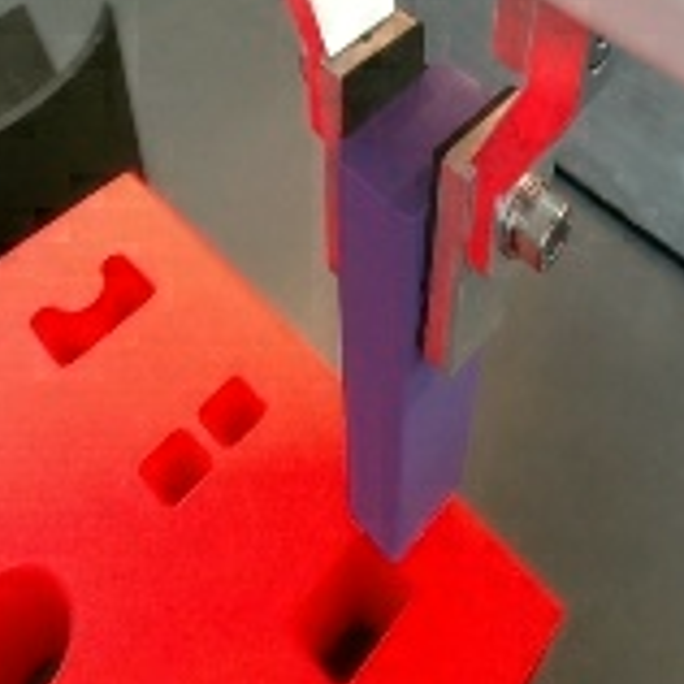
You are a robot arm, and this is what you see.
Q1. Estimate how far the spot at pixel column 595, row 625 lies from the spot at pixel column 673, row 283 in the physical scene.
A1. approx 15.8 centimetres

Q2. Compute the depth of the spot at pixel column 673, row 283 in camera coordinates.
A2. That's 34.5 centimetres.

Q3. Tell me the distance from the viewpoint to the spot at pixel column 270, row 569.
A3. Maybe 20.8 centimetres.

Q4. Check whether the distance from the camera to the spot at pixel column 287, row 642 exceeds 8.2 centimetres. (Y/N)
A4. Y

